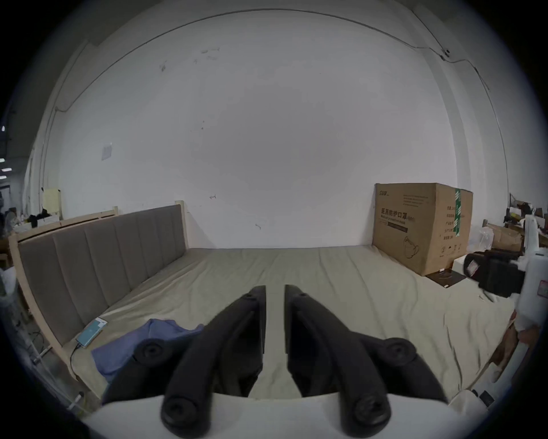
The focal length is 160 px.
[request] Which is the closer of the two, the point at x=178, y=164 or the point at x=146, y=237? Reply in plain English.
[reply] The point at x=146, y=237 is the nearer one.
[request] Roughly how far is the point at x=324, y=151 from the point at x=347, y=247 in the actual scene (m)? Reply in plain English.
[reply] I'd say 0.729 m.
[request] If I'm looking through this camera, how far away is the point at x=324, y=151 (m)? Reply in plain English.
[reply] Somewhere near 1.073 m.
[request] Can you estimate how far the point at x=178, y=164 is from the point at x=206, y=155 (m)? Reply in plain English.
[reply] Somewhere around 0.254 m.
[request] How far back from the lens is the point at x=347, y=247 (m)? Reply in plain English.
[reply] It's about 1.117 m away.
